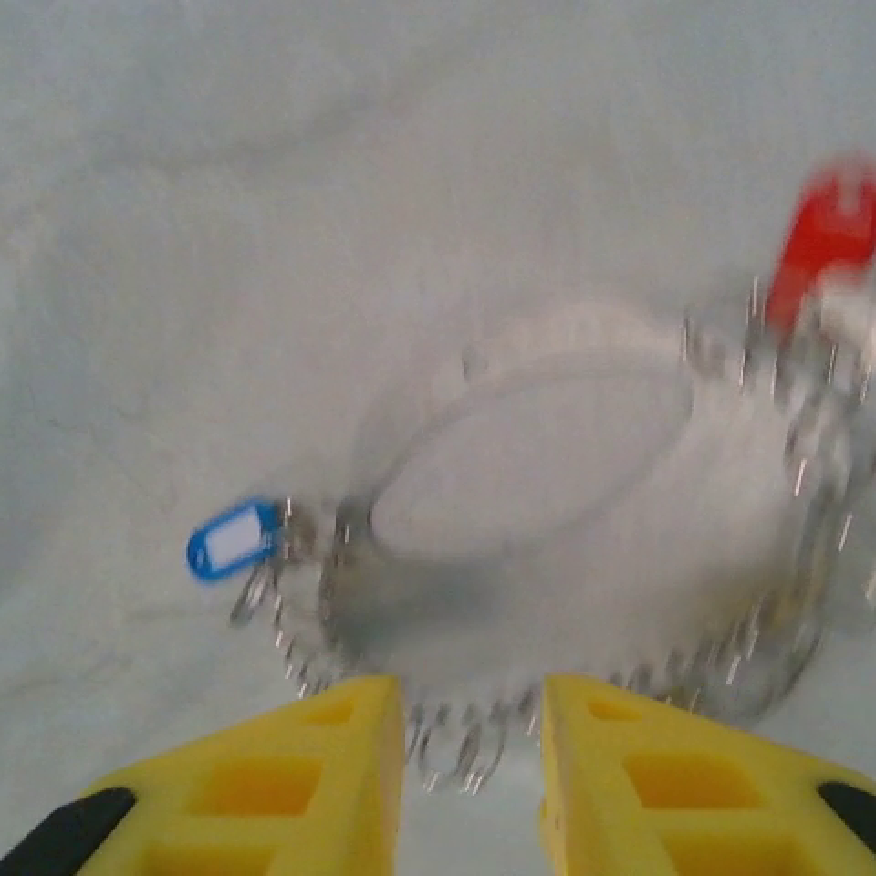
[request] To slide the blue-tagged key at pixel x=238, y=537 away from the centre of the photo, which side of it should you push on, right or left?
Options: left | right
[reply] right
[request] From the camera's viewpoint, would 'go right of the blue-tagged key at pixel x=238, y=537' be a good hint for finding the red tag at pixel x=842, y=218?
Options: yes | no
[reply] yes
